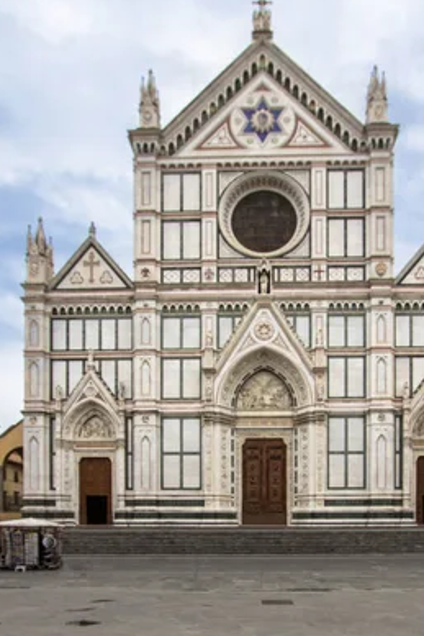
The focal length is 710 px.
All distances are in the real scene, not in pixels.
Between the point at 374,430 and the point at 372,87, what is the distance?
1653 cm

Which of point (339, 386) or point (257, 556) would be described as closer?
point (257, 556)

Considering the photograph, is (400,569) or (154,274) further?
(154,274)

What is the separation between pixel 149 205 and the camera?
34707mm

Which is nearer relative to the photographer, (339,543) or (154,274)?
(339,543)

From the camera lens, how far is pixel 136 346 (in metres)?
33.3

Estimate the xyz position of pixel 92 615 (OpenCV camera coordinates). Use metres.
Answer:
(-1.94, 4.79, 11.16)

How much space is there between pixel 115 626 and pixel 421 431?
24.9m

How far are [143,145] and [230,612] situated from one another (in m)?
27.5

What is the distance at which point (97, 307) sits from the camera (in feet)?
112

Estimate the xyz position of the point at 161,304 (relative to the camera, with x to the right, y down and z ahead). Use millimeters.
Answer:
(-2387, -632, 33859)

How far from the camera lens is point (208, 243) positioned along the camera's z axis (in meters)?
34.2

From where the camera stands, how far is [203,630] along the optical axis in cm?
961

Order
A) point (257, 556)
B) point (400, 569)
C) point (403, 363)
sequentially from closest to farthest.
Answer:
point (400, 569), point (257, 556), point (403, 363)

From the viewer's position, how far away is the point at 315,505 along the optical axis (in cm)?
3143

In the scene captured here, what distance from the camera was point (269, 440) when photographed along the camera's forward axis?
33.3 m

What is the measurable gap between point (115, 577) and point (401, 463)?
59.7ft

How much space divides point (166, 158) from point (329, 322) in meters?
11.2

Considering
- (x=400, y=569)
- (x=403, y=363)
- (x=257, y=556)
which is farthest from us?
(x=403, y=363)

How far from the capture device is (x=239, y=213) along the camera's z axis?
35.4 metres

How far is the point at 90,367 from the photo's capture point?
33.5 metres

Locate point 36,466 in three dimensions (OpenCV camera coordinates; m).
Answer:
(-8.14, 6.89, 32.84)

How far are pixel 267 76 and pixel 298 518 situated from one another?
70.4ft
